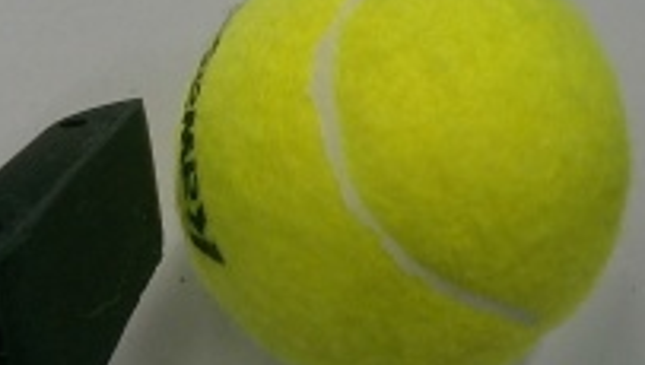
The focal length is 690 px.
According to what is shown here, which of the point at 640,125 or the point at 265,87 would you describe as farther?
the point at 640,125

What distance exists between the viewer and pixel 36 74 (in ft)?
0.459

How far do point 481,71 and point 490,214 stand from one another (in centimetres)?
1.6

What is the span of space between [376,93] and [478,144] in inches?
0.50

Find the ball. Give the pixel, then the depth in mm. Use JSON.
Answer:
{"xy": [405, 157], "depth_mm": 75}

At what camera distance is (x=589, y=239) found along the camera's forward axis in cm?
8.4

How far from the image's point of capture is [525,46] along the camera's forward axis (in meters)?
0.080

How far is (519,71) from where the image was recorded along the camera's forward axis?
0.257 feet

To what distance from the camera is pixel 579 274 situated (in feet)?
0.280

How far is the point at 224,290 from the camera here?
0.093 metres

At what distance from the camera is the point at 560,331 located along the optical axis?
134mm

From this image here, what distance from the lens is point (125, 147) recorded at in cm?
9.3

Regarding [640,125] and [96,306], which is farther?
[640,125]

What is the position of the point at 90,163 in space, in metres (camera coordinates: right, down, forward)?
(-0.027, -0.002, 0.085)

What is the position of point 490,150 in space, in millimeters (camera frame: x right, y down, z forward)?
(19, -4, 76)
